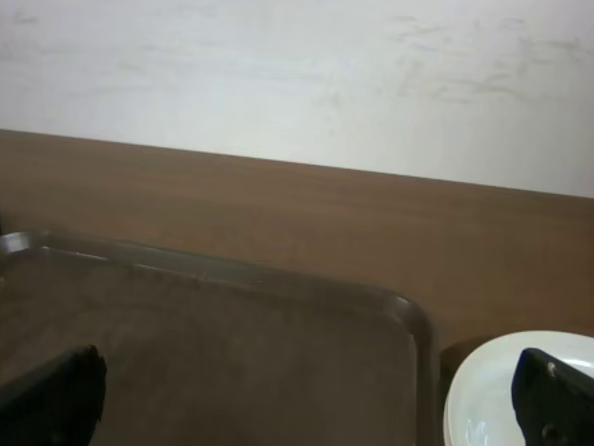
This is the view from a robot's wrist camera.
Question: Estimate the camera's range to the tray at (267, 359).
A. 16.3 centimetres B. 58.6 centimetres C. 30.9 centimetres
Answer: C. 30.9 centimetres

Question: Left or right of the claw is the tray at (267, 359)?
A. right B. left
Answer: B. left

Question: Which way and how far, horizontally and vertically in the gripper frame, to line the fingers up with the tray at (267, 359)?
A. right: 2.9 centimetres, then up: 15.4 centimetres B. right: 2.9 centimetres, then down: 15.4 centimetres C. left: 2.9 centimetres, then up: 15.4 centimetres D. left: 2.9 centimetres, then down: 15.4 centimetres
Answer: D. left: 2.9 centimetres, then down: 15.4 centimetres

